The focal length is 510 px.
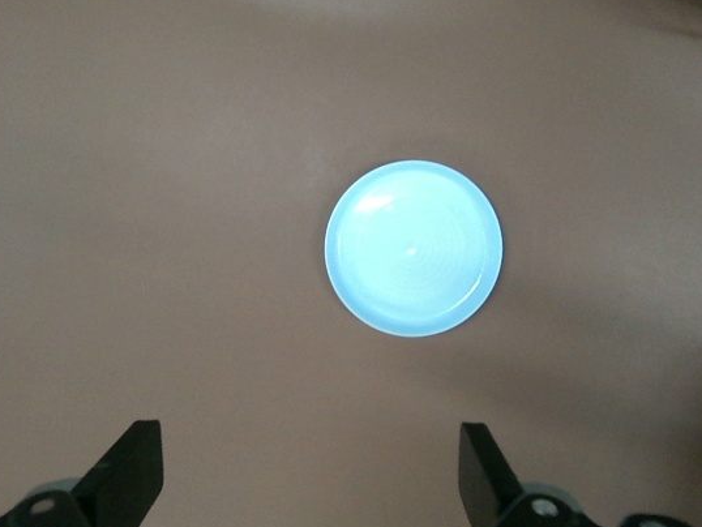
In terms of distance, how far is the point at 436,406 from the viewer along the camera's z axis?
56.2 centimetres

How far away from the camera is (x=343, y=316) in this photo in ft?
1.867

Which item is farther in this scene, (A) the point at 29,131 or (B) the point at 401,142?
(A) the point at 29,131

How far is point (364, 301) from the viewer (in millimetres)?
555

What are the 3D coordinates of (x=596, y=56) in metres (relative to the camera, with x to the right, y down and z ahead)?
(0.250, -0.211, 0.514)

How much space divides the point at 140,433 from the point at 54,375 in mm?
588

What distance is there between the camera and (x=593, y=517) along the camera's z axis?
0.548 meters

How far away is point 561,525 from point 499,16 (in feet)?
1.761

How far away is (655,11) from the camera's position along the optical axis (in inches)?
19.84

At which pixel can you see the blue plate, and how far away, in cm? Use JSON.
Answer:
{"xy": [414, 248], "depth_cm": 54.4}

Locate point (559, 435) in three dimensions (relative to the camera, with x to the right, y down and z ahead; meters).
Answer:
(0.224, 0.185, 0.546)

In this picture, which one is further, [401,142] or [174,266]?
[174,266]

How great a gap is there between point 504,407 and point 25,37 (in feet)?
2.327

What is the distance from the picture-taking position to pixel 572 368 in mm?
539

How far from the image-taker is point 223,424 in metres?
0.598

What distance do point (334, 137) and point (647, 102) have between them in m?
0.322

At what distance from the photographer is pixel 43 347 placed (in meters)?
0.625

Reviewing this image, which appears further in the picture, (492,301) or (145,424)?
(492,301)
